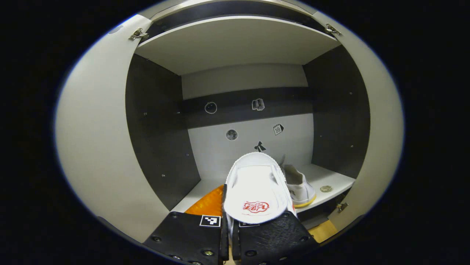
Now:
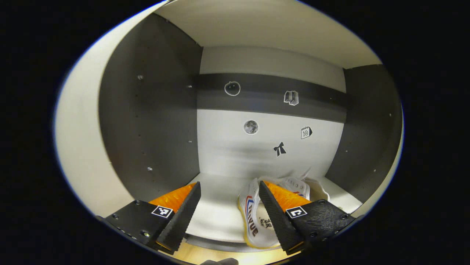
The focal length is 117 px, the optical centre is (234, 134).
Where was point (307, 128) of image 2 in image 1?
[278, 125]
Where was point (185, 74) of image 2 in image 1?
[173, 104]
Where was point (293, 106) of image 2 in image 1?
[261, 111]
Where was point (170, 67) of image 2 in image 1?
[161, 101]
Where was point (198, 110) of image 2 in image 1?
[188, 130]
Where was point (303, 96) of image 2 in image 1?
[268, 101]
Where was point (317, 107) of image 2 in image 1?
[281, 107]
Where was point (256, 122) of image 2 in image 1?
[235, 130]
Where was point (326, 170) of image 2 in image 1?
[311, 158]
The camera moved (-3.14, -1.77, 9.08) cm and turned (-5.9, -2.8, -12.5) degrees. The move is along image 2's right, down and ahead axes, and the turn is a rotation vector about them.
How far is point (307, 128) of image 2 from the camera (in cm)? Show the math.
Same point in image 1: (278, 125)
Lens distortion: too large to triangulate
Depth ≈ 30.2 cm
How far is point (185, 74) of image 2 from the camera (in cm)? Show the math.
Same point in image 1: (173, 104)
Lens distortion: too large to triangulate
Depth ≈ 22.6 cm
